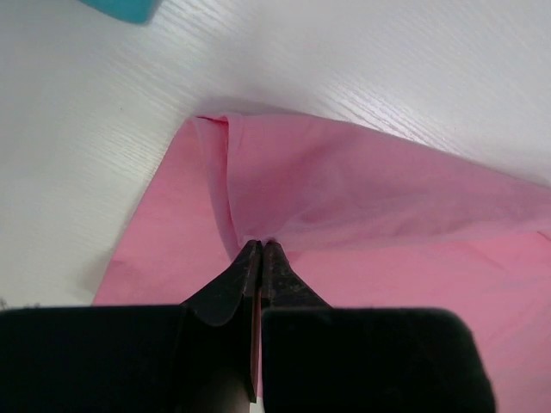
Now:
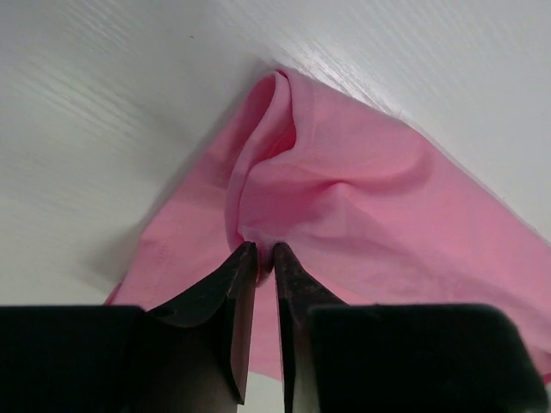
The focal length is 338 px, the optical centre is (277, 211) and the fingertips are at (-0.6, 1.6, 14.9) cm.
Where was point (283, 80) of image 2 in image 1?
[205, 122]
